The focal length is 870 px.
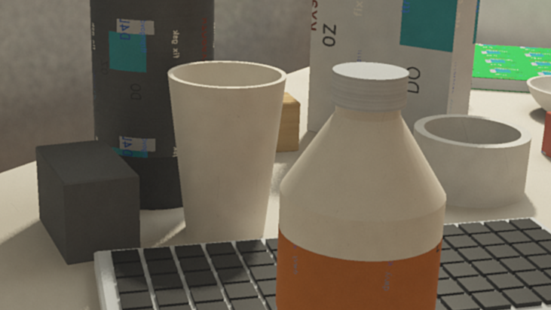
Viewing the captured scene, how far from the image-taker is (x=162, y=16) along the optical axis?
590 millimetres

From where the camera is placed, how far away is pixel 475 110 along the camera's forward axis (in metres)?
0.93

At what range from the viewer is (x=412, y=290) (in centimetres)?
34.1

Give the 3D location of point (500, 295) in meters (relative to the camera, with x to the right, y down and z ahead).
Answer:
(0.125, 0.078, 0.484)

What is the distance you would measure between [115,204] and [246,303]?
12.3 cm

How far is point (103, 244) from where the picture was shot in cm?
54.8

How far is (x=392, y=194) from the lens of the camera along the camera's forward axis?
1.081 feet

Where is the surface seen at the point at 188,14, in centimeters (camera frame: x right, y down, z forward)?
(-5.9, -9.6, 59.8)

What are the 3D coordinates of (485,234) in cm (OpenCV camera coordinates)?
(13.6, 5.2, 56.4)

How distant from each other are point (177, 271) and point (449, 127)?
312 millimetres

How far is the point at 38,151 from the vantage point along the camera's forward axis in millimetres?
584

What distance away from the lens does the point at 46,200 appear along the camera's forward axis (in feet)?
1.90

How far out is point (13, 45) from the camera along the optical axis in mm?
826

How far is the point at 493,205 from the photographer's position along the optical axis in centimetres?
65.7

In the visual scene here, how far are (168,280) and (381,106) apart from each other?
0.21 m

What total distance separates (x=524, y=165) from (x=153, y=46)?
29.4 centimetres

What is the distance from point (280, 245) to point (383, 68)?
0.08 metres
